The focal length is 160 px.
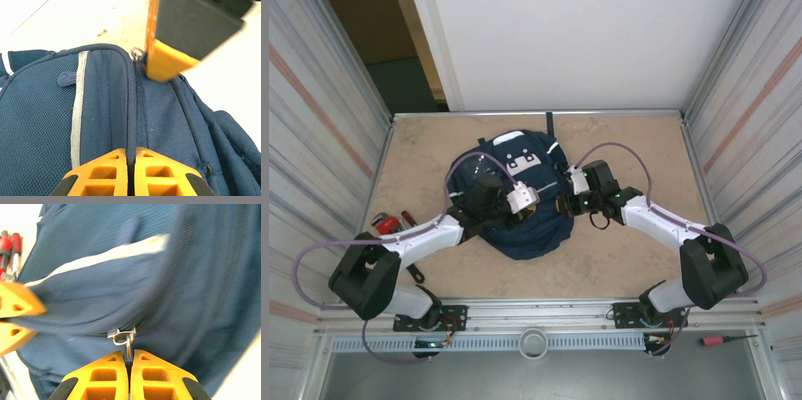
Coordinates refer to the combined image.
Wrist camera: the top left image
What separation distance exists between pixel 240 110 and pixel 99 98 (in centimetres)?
20.1

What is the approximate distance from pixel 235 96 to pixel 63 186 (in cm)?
25.5

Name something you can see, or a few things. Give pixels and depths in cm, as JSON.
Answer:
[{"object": "student bag", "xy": [106, 102], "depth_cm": 13.3}]

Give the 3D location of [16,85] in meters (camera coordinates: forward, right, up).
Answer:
(0.157, -0.111, 0.011)

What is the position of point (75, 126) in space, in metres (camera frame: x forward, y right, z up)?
(0.126, -0.042, -0.023)

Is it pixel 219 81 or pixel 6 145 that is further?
pixel 219 81

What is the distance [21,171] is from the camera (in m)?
0.120

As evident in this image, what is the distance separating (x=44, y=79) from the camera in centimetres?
15.2

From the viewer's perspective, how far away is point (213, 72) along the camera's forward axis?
0.261 m

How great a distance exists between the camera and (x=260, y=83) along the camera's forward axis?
9.31 inches

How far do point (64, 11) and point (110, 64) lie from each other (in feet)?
1.367

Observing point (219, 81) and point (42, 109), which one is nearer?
point (42, 109)

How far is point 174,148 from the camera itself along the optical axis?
0.113m

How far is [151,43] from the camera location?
116 mm

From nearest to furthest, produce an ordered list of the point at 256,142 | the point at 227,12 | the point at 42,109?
the point at 227,12 < the point at 42,109 < the point at 256,142

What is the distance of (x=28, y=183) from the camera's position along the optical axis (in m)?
0.116

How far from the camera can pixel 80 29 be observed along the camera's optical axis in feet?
1.283

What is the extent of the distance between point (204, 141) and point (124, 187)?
96 millimetres
